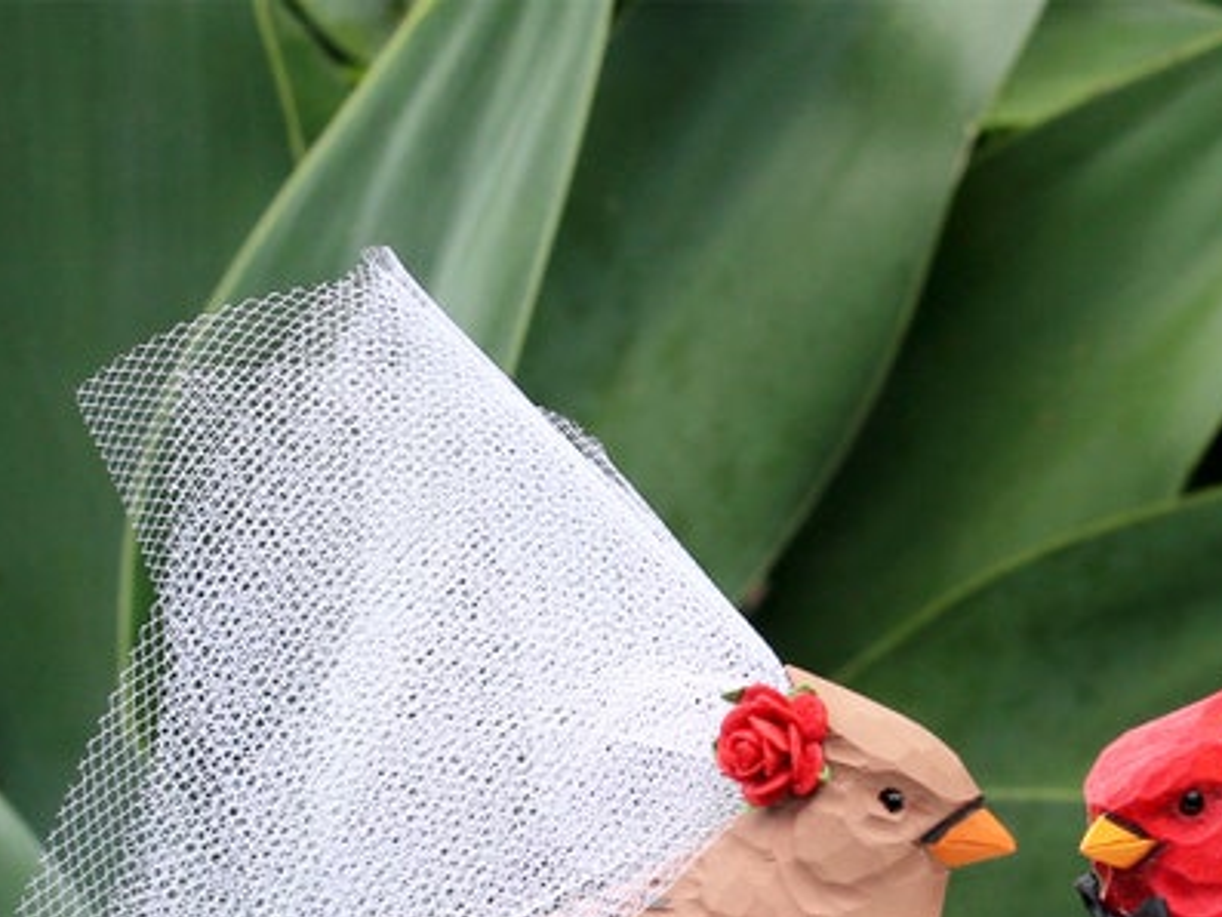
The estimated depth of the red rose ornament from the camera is 58cm.
